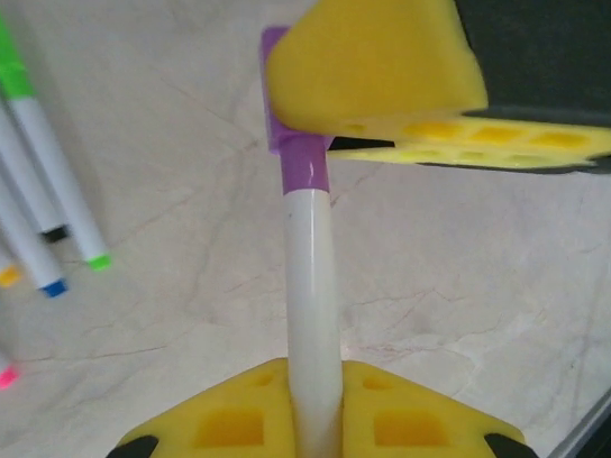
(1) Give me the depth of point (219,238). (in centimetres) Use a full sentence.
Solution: In this image, the depth of point (219,238) is roughly 21.4 cm.
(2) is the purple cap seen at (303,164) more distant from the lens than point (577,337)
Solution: No
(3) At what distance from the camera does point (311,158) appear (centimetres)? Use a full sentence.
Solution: The camera sees point (311,158) at a depth of 8.1 cm.
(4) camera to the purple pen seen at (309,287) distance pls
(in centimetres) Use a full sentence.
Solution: The purple pen seen at (309,287) is at a depth of 7.8 cm.
